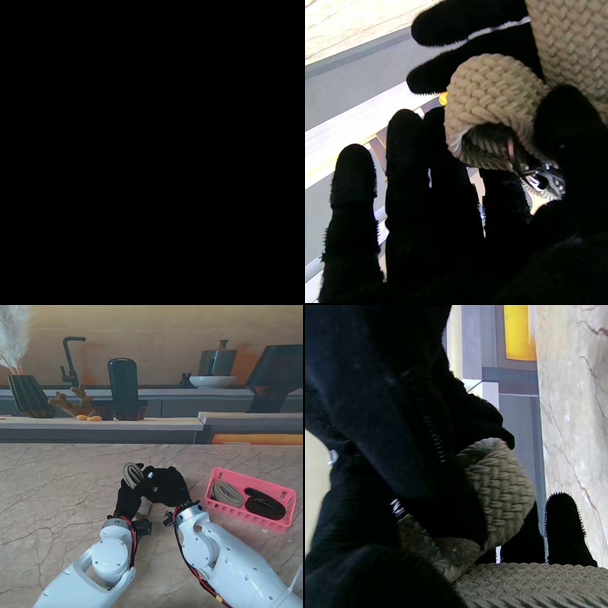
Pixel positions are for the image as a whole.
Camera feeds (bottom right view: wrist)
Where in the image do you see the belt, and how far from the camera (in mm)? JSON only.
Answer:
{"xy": [497, 490], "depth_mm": 97}

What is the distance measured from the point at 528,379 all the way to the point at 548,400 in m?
0.087

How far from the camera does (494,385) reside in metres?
0.465

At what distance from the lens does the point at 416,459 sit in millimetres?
58

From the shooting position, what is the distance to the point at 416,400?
52mm

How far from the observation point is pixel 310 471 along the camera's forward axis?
1.327 feet

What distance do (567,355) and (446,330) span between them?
24.5 centimetres

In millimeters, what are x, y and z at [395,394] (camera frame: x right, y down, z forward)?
(-13, -13, 51)

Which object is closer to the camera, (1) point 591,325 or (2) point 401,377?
(2) point 401,377

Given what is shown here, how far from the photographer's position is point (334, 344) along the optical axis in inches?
1.96

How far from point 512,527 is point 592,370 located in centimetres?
25.7

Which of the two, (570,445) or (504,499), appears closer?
(504,499)

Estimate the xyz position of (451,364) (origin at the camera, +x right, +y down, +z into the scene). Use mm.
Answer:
(-9, -178, 460)

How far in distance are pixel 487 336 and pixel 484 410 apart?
0.382 m

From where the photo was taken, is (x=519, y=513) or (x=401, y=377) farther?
(x=519, y=513)

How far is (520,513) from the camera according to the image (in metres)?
0.096

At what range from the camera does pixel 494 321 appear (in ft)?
1.579

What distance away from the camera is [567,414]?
338mm
